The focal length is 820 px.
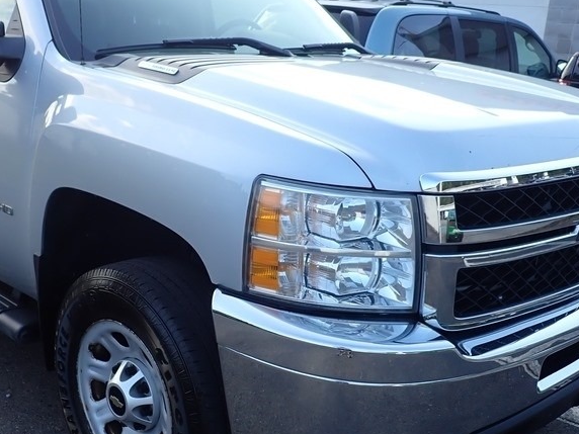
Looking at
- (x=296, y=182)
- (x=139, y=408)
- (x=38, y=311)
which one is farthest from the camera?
(x=38, y=311)

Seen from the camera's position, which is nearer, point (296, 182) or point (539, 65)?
point (296, 182)

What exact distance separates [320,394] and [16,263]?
5.01 feet

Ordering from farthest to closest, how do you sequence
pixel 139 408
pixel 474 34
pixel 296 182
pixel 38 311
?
pixel 474 34
pixel 38 311
pixel 139 408
pixel 296 182

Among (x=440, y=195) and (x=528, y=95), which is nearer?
(x=440, y=195)

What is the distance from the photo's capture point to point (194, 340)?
232 centimetres

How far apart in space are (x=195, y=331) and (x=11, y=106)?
1218 mm

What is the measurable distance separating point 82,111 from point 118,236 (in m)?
0.50

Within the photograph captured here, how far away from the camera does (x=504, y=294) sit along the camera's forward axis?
92.9 inches

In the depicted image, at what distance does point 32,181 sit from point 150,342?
0.82 meters

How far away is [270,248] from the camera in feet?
6.96

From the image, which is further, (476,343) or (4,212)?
(4,212)

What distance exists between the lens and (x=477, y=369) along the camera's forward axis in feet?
7.14

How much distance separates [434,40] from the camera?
6729 mm

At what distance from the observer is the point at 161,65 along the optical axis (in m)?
2.72

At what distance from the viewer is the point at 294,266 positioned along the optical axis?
2.11 metres

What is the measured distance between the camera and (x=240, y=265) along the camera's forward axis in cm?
216

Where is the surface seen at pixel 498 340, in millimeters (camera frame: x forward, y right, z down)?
(2288, 560, 333)

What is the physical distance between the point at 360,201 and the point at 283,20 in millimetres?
1871

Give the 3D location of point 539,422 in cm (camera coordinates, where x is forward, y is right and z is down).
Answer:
(250, 73, 60)

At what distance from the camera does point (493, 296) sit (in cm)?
233

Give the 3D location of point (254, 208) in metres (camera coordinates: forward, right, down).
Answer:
(2.14, -0.09, -0.02)

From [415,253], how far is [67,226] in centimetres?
134
